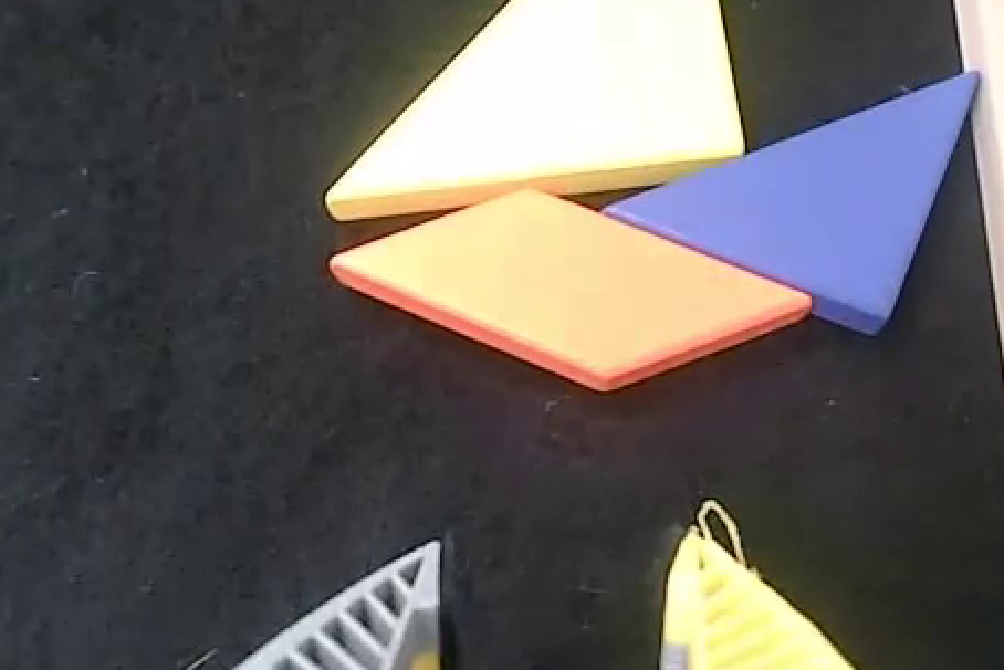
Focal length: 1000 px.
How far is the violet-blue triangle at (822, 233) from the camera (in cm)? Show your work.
Real span ≈ 3.4 cm
Edge pixels: (787, 139), (859, 330)
Apparent span = √((859 - 787)² + (330 - 139)²) = 204 px
Distance from the camera = focal length · real span / apparent span = 1000 · 3.4 / 204 = 16.7 cm
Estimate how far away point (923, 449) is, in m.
0.151
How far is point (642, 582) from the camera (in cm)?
14.9
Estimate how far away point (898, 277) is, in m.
0.153
